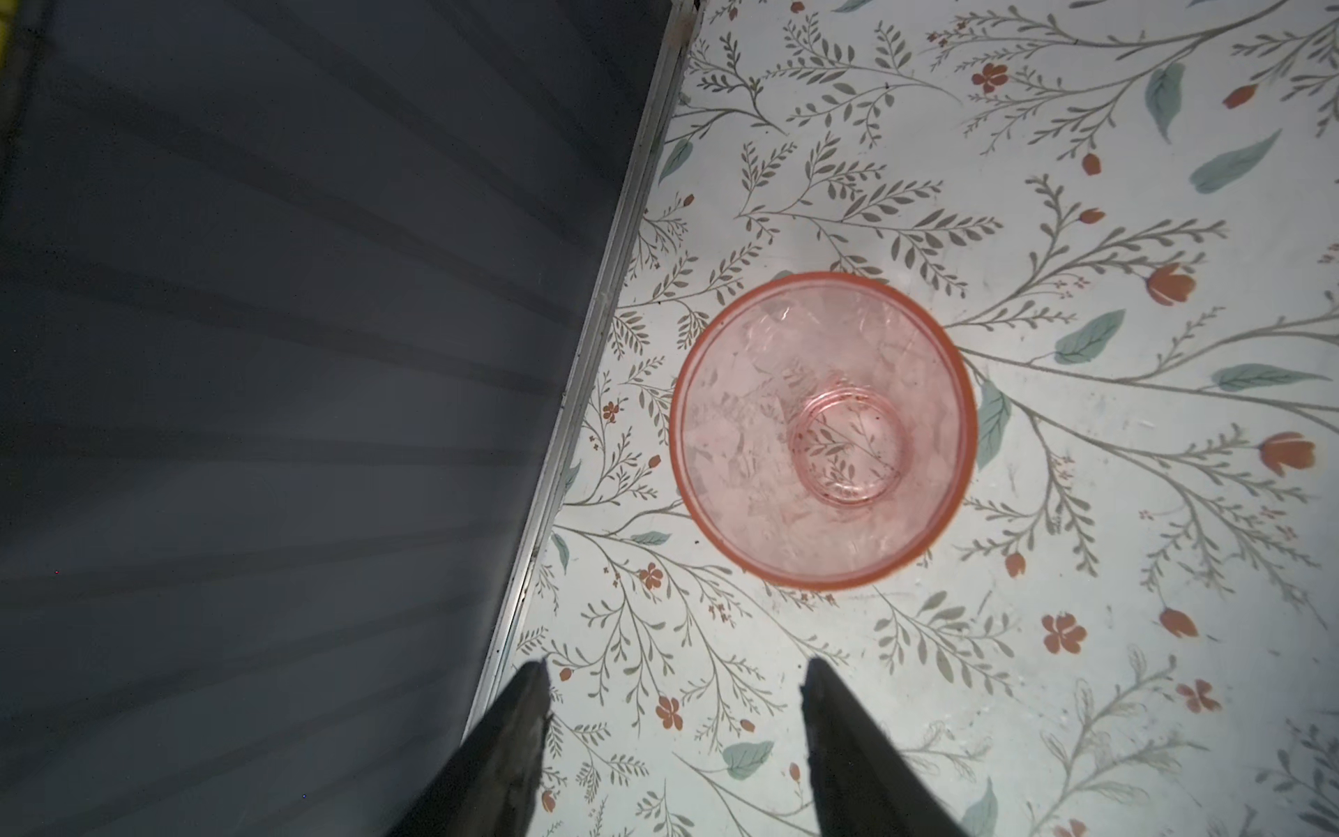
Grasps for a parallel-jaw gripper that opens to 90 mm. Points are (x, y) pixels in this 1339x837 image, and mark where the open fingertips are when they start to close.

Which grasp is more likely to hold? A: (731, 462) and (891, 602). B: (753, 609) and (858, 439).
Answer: B

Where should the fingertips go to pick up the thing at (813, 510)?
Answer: [[755, 583], [817, 441]]

